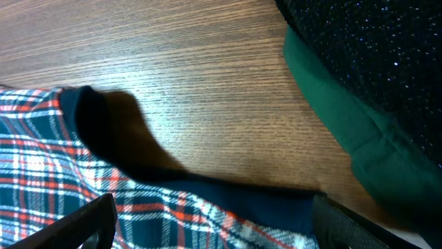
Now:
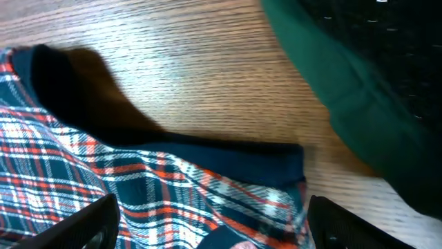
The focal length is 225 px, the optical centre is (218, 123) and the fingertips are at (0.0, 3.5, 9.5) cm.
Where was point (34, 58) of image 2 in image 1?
[80, 97]
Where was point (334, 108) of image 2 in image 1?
[355, 155]
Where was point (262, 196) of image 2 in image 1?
[286, 243]
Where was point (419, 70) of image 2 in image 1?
[436, 122]
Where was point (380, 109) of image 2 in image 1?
[400, 158]
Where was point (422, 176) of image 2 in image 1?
out of view
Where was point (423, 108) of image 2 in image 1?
out of view
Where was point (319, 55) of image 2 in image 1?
[340, 107]
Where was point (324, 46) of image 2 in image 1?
[344, 100]
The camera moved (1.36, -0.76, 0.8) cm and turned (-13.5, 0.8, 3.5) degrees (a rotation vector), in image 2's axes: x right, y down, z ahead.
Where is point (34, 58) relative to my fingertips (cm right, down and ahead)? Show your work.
Match in image 1: (80, 97)
Lens distortion: small
Corrected for the turn = (80, 97) rotated by (13.5, -0.8, -3.5) degrees = (65, 50)
Shift in x = 65 - 34 = 31 px
Pixels from centre = 65 - 218 = -153 px
Depth = (focal length × move right - pixels from centre × move ahead) / shift = (225 × 1.36 - (-153) × 0.8) / 31 = (306 - (-122.4)) / 31 = 428.4 / 31 = 13.8 cm
Right of the camera ≈ -11.5 cm
Down from the camera ≈ -4.0 cm
Offset = (right, down, depth) - fingertips = (-11.5, -4.0, 13.8) - (0.0, 3.5, 9.5) = (-11.5, -7.5, 4.3) cm
Between the fingers? no
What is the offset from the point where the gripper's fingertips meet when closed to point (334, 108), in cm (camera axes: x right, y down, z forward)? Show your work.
Match in image 1: (355, 155)
Lens distortion: small
Corrected for the turn = (355, 155) rotated by (13.5, -0.8, -3.5) degrees = (351, 93)
Shift in x = 351 - 334 = 17 px
Pixels from centre = 351 - 218 = 133 px
Depth = (focal length × move right - pixels from centre × move ahead) / shift = (225 × 1.36 - 133 × 0.8) / 17 = (306 - 106.4) / 17 = 199.6 / 17 = 11.7 cm
Right of the camera = (x - centre x) × depth / focal length = (334 - 218) × 11.7 / 225 = 6.0 cm
Down from the camera = (y - centre y) × depth / focal length = (108 - 123) × 11.7 / 225 = -0.8 cm
Offset = (right, down, depth) - fingertips = (6.0, -0.8, 11.7) - (0.0, 3.5, 9.5) = (6.0, -4.3, 2.2) cm
Between the fingers? no
